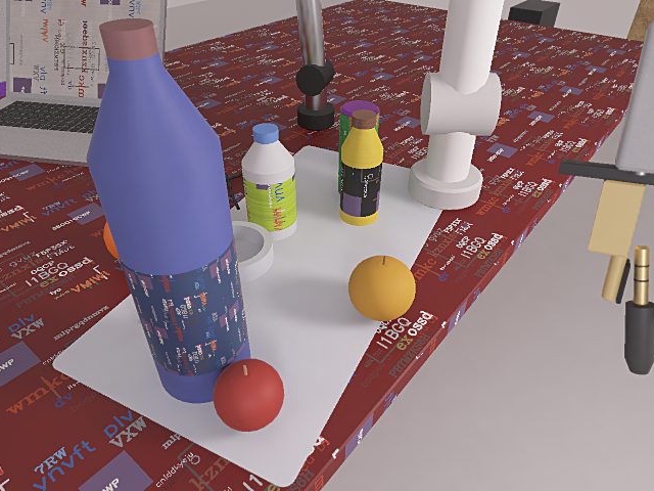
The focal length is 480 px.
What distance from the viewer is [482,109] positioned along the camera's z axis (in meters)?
0.606

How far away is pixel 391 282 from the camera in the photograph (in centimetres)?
47.7

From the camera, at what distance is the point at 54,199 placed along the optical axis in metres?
0.706

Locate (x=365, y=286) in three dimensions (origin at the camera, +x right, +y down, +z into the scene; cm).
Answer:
(3.8, 4.2, 48.1)

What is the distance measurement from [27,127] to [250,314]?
25.74 inches

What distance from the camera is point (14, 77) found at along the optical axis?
3.252 feet

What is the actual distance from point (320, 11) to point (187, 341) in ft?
2.064

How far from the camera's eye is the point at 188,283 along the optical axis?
35.0 centimetres

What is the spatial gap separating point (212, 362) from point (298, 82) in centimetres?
59.3

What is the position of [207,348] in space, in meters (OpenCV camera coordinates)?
(-0.098, 0.085, 0.396)

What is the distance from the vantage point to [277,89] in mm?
1068

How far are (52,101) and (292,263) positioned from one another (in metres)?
0.718

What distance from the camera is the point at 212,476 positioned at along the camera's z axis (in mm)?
385

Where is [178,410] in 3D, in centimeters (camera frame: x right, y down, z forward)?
(-13.3, 14.8, 43.0)

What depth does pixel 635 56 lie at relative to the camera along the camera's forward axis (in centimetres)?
126.3

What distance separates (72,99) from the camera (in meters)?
0.978

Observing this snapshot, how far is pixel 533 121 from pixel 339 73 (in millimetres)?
465
